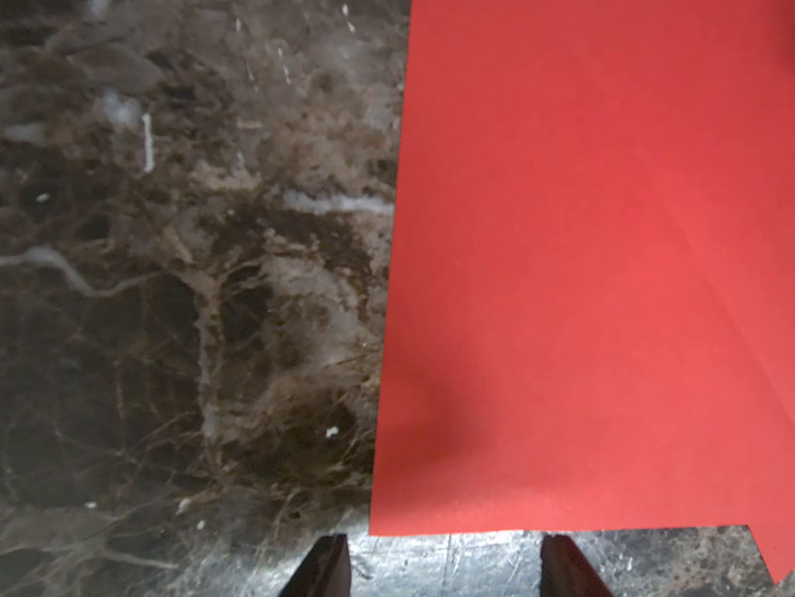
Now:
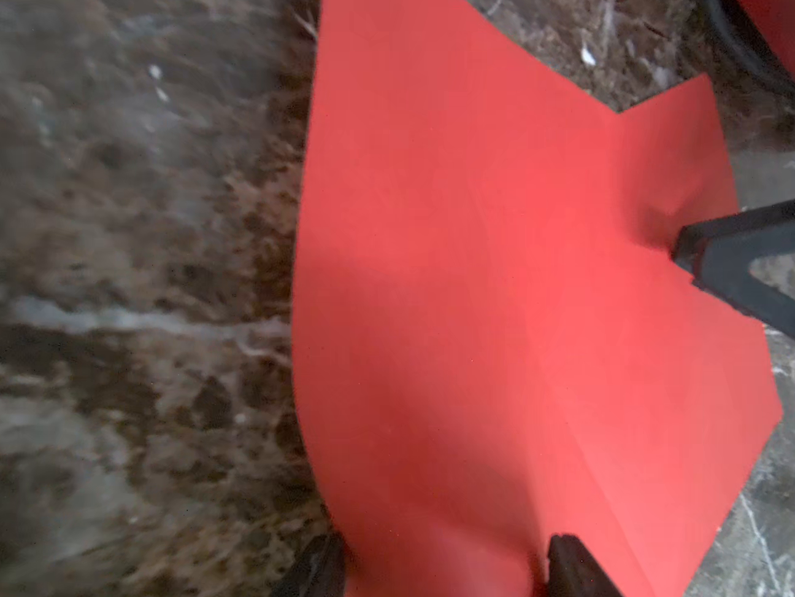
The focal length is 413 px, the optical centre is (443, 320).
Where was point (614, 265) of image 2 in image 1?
[784, 116]
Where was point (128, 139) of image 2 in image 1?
[334, 67]
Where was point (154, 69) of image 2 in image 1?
[344, 7]
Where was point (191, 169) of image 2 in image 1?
[375, 82]
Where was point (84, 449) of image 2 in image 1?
[332, 293]
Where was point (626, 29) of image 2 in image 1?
out of view
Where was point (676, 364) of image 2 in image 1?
out of view
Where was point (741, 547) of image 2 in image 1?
out of view
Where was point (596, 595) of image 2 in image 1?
on the gripper
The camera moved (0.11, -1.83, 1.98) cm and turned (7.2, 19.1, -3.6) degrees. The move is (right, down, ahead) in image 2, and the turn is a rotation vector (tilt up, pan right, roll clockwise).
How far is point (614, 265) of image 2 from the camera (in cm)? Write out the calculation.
In image 1: (784, 116)
Lens distortion: small, but non-square pixels can throw off triangulation
Estimated depth ≈ 14.8 cm
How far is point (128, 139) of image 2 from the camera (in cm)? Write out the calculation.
In image 1: (334, 67)
Lens distortion: small, but non-square pixels can throw off triangulation
Estimated depth ≈ 7.7 cm
